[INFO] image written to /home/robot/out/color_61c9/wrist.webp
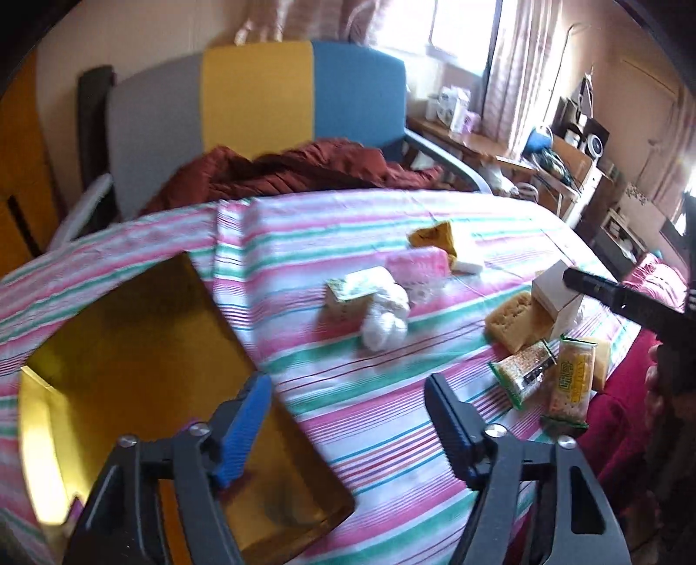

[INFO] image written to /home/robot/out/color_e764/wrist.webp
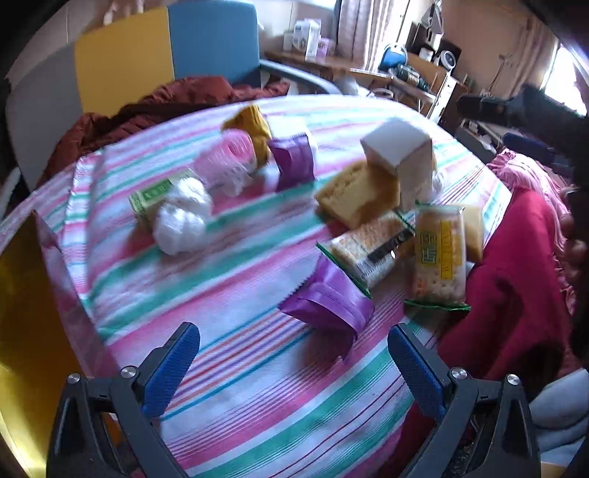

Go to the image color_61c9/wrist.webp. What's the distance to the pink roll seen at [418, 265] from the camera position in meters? 0.270
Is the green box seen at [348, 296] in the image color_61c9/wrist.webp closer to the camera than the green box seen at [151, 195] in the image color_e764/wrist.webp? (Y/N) N
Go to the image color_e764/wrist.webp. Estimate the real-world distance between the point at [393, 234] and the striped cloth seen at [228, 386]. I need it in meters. 0.189
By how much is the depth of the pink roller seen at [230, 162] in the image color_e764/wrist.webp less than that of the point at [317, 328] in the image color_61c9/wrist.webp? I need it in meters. 0.072
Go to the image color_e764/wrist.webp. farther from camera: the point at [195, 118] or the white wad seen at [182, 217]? point at [195, 118]
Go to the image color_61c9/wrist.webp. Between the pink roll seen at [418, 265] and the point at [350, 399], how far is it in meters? 0.150
